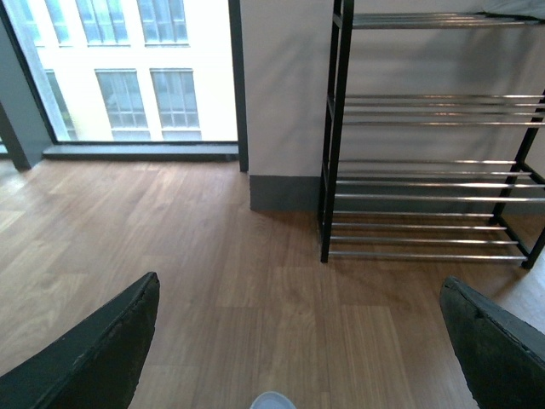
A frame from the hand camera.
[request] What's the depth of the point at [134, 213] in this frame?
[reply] about 103.8 centimeters
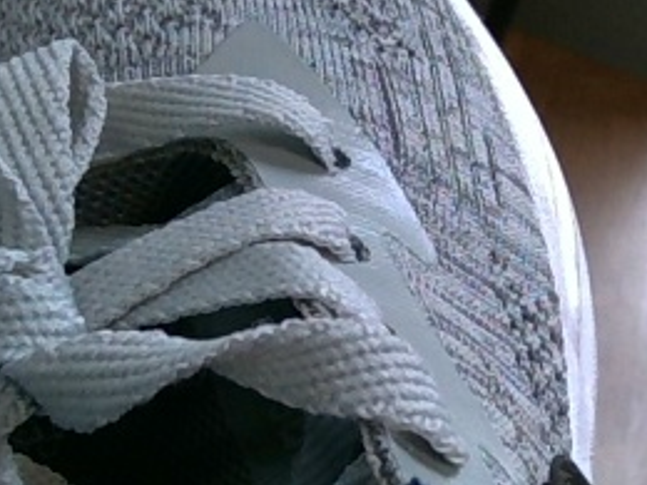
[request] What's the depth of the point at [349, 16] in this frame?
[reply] about 13.8 centimeters
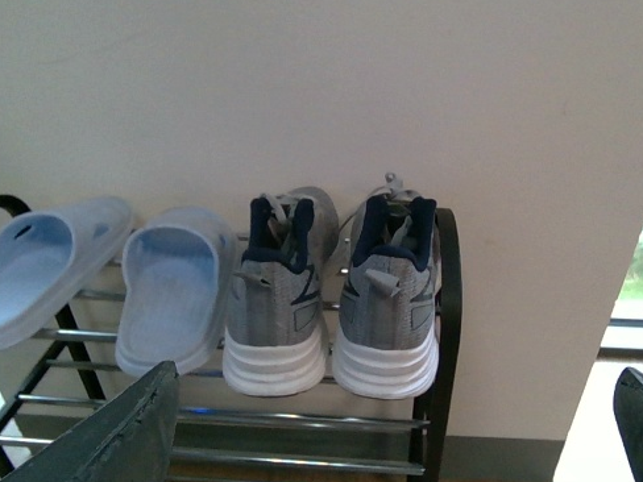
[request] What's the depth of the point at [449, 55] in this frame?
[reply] about 48.7 centimeters
